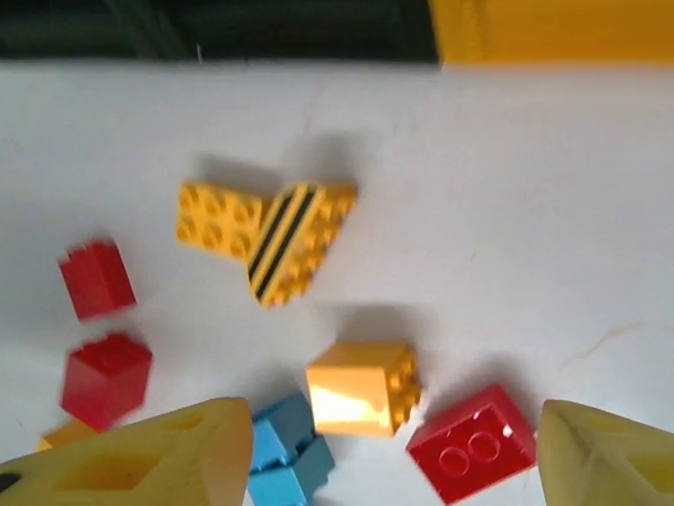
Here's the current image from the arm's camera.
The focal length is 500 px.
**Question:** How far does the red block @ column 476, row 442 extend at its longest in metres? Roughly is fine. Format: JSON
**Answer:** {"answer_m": 0.05}

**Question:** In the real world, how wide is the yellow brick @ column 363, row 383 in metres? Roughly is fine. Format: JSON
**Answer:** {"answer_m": 0.05}

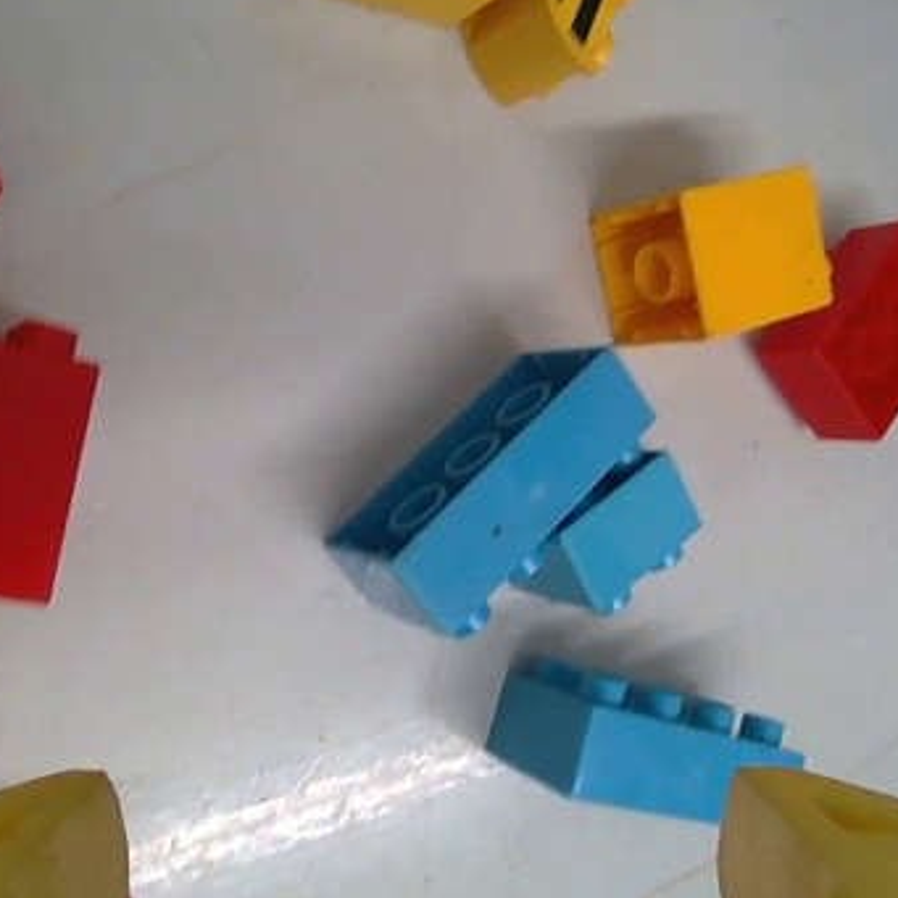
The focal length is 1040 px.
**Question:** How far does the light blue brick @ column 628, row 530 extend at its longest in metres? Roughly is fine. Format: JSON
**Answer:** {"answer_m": 0.04}

